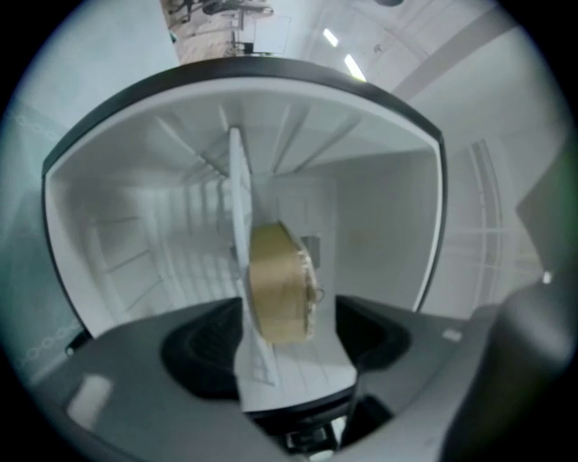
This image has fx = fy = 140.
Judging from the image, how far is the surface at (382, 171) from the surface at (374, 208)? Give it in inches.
Looks like 2.1 inches.

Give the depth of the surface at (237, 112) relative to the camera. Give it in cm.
Its depth is about 6.2 centimetres.

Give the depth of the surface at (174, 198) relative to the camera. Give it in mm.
Estimated at 214 millimetres.

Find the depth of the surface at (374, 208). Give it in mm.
I'd say 176 millimetres.

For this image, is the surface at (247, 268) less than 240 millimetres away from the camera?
Yes.

